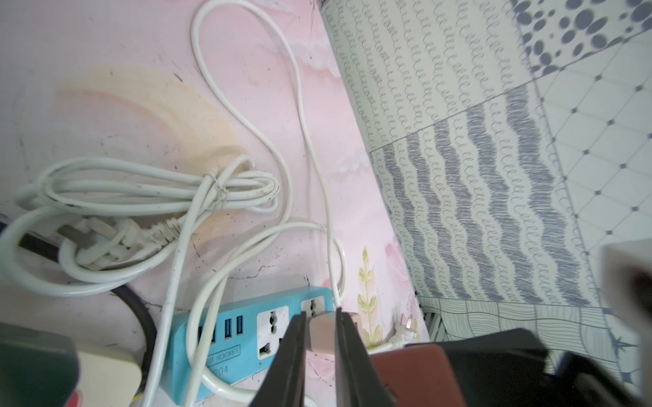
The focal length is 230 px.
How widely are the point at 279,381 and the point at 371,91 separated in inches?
20.87

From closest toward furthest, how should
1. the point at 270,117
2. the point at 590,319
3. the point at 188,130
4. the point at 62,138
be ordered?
the point at 62,138
the point at 188,130
the point at 270,117
the point at 590,319

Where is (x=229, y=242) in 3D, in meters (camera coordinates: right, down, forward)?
(-0.091, 0.041, 0.227)

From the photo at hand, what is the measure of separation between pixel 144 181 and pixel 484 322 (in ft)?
2.078

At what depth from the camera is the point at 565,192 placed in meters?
0.356

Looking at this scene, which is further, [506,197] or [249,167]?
[506,197]

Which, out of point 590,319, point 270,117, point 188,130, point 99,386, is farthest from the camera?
point 590,319

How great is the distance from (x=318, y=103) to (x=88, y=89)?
0.282 metres

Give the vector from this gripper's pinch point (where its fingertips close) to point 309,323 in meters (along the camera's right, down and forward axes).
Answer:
(-0.011, 0.064, 0.128)

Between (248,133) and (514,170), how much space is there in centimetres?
43.1

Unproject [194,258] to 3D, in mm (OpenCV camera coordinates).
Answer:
(-112, 50, 202)

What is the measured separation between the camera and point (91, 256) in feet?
0.457

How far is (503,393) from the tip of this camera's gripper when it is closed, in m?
0.096

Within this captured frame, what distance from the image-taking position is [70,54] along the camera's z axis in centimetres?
17.2

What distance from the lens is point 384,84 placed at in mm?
482

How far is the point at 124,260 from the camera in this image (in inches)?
6.00

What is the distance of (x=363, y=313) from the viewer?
35.4 centimetres

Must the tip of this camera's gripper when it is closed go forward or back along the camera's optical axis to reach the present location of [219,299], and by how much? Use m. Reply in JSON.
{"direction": "forward", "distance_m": 0.086}

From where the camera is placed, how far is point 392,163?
1.708 feet

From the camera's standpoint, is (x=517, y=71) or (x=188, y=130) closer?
(x=188, y=130)

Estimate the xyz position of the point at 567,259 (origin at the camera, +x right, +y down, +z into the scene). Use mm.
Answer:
(407, 95, 376)

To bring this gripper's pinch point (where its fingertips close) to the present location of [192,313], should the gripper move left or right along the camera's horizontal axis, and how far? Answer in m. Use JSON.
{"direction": "left", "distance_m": 0.091}

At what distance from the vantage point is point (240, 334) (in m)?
0.186

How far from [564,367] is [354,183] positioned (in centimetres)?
31.8

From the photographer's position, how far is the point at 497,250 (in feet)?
1.428

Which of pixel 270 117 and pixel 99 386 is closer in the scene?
pixel 99 386

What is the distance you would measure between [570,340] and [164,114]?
68.9 cm
